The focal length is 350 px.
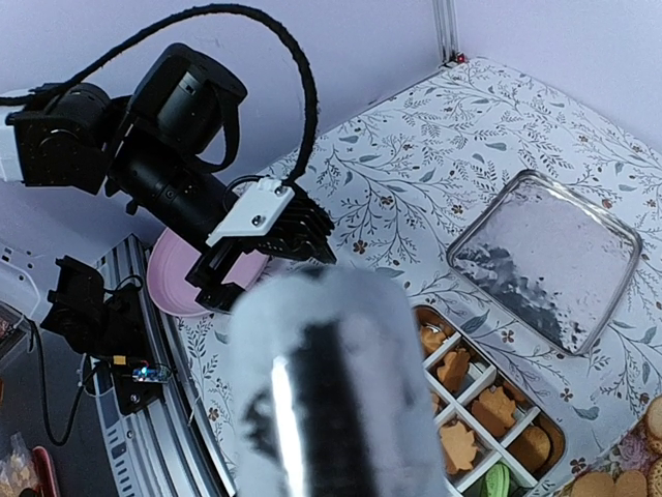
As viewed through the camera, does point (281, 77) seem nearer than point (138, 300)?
No

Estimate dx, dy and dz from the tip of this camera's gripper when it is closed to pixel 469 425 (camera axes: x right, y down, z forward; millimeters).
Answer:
(104, 85, 140)

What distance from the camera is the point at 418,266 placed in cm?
37.7

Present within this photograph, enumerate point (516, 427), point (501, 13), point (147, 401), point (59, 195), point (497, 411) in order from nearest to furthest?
1. point (516, 427)
2. point (497, 411)
3. point (147, 401)
4. point (59, 195)
5. point (501, 13)

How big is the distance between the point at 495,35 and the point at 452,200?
0.397 metres

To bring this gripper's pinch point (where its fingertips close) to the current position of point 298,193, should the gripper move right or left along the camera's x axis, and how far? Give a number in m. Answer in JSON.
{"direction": "left", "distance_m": 0.022}

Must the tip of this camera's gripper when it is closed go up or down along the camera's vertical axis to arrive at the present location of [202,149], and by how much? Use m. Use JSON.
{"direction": "up", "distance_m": 0.124}

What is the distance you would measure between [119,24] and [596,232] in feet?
2.140

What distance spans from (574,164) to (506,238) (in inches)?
6.83

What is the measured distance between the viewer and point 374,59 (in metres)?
0.599

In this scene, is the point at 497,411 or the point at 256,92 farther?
the point at 256,92

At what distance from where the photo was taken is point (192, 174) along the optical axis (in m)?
0.252

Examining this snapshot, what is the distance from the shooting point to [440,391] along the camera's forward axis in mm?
248

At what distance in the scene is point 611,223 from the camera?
327 mm

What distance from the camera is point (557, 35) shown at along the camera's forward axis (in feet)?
1.383

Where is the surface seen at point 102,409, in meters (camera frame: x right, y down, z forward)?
(-0.304, 0.216, 0.365)

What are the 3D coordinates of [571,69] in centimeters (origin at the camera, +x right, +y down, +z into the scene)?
(39.7, -29.2, 44.1)

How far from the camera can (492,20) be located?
51.4 cm

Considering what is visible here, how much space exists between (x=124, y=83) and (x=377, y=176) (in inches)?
15.37

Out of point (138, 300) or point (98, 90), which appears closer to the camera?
point (98, 90)

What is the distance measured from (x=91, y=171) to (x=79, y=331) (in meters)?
0.213

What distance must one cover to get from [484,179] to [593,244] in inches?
6.37

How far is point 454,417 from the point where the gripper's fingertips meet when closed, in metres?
0.195

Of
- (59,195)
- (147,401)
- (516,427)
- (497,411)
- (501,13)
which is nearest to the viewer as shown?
(516,427)

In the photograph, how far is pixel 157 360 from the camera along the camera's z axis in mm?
385

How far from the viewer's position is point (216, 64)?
0.233 m

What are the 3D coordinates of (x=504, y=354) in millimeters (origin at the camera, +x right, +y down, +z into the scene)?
(162, 102, 295)
